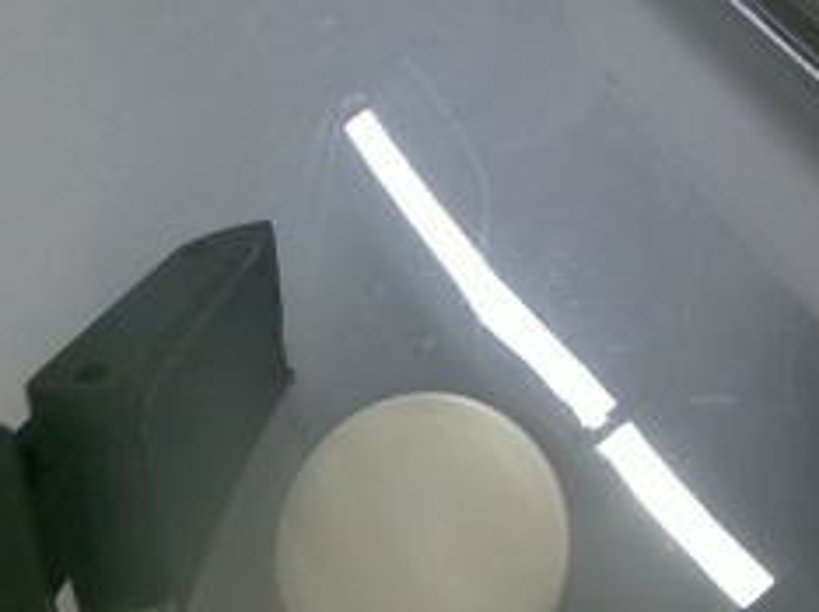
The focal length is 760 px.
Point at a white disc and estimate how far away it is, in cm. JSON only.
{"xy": [421, 536], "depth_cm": 9.3}
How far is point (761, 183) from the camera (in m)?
0.12
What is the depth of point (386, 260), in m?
0.12
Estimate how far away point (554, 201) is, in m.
0.12
